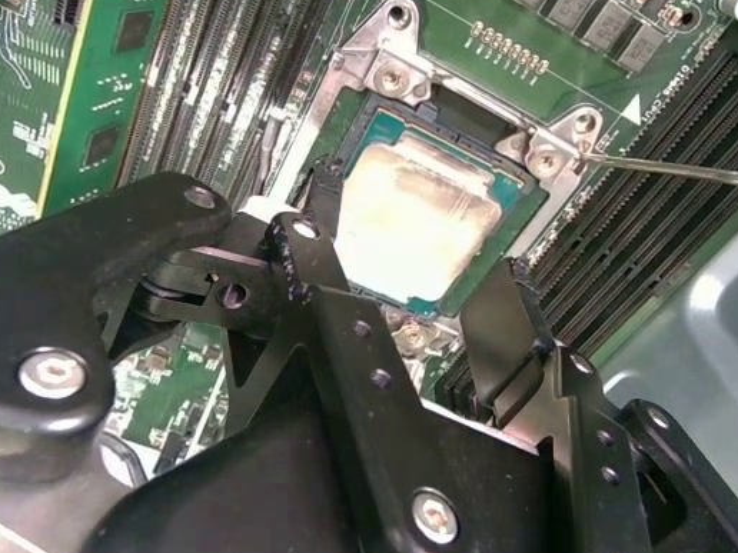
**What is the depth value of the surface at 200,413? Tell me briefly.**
Close to 21.8 cm.

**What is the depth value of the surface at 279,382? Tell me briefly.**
Close to 9.4 cm.

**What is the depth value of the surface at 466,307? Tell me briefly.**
Close to 15.6 cm.

